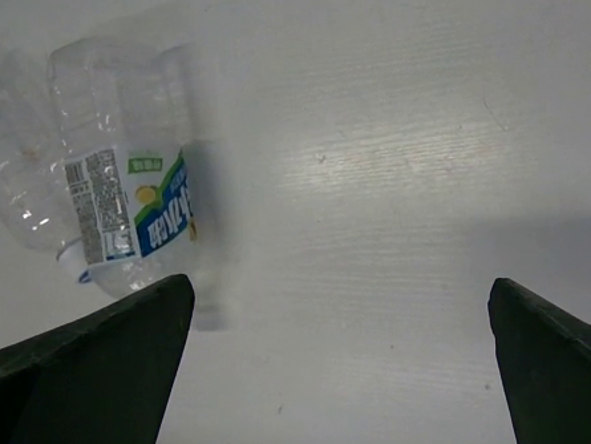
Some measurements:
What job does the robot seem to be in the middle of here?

It seems to be getting ready to pick up a bottle from the pale surface.

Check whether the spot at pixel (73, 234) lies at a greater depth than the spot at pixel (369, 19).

yep

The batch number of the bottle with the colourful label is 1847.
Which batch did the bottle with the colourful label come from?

Batch 1847

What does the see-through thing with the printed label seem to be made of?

Clear plastic

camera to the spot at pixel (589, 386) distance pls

7.8 centimeters

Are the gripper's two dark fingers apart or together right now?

Apart, so it's open

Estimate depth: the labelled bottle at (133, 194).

32.3 centimeters

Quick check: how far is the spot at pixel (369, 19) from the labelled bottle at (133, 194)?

17.2 centimeters

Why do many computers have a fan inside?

A fan moves air through the computer to keep its parts from getting too hot.

